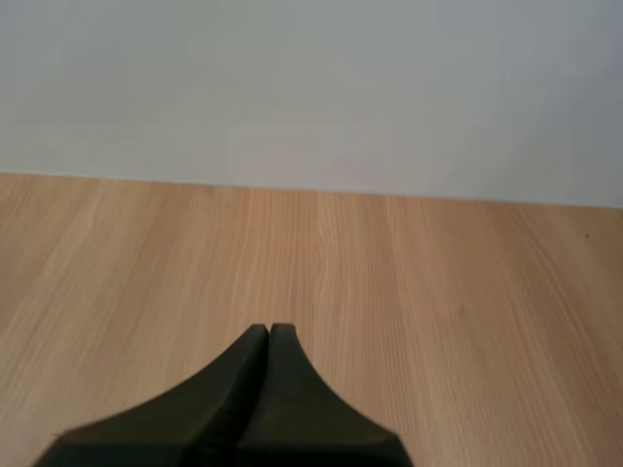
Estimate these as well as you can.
Q1. What is the distance between the surface at (252, 56) and the surface at (549, 29), measured point to point in inches?
A1. 10.3 in

Q2. How far away does the surface at (549, 29) sit from the point where this was shot in inches?
A2. 12.7 in

Q3. Estimate how far from the lens the surface at (601, 213) is. Report lengths in inches.
A3. 18.6 in

Q4. How much distance separates the camera from the surface at (376, 126) in inches?
A4. 15.8 in

Q5. So how far away from us is the surface at (498, 431) in this picture in inches?
A5. 11.5 in

Q6. How far off is the surface at (376, 126) from the surface at (492, 294) in inches?
A6. 8.3 in

Q7. What's the range from the camera to the surface at (252, 56) in inches?
A7. 13.7 in

Q8. Compute the depth of the surface at (174, 155) in camera coordinates. Report lengths in inches.
A8. 17.1 in

